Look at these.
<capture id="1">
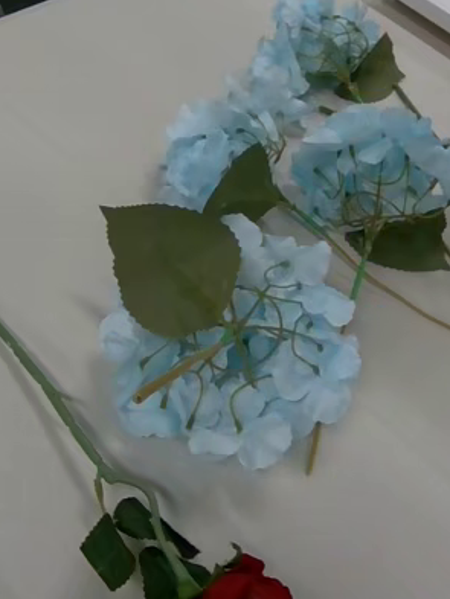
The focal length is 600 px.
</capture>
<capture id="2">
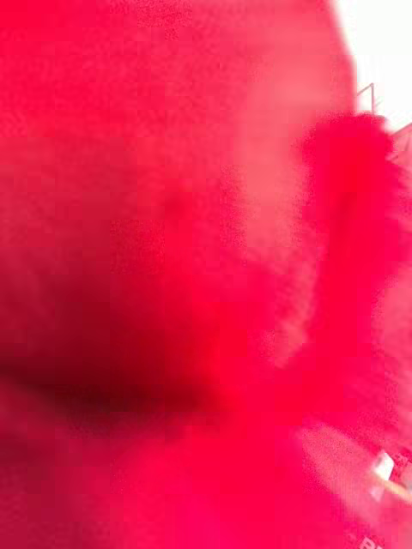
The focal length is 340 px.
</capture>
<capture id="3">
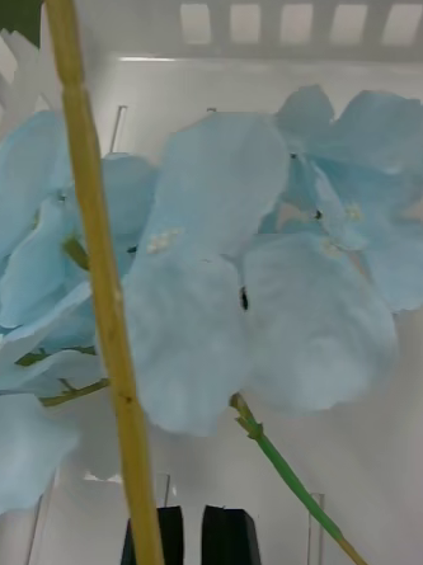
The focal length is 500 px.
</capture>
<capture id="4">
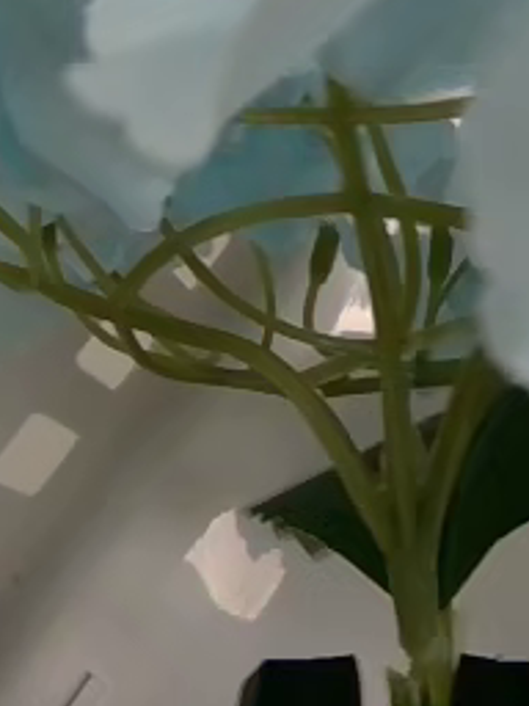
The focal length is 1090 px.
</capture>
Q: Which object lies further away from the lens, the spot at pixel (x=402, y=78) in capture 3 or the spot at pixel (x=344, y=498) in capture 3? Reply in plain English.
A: The spot at pixel (x=402, y=78) in capture 3 is farther.
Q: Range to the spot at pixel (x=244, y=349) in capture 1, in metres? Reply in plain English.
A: 0.388 meters from the camera.
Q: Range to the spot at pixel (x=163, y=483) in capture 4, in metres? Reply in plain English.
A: The spot at pixel (x=163, y=483) in capture 4 sits about 0.234 meters away.
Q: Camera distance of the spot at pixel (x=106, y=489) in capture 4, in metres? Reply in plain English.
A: The spot at pixel (x=106, y=489) in capture 4 sits about 0.233 meters away.
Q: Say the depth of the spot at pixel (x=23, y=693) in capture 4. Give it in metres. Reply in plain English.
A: About 0.230 meters from the camera.
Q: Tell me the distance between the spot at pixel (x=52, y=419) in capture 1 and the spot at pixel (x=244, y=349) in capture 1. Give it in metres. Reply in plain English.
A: ~0.128 meters
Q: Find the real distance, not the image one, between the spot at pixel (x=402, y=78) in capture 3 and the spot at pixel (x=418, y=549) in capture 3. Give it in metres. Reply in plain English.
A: ~0.215 meters
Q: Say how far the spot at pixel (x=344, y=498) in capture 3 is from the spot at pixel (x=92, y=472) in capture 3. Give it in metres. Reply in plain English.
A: Around 0.101 meters, point to point.
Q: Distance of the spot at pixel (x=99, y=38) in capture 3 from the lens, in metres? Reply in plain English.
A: 0.262 meters, roughly.
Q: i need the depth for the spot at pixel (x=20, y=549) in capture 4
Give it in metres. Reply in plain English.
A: It's roughly 0.225 meters from the lens.
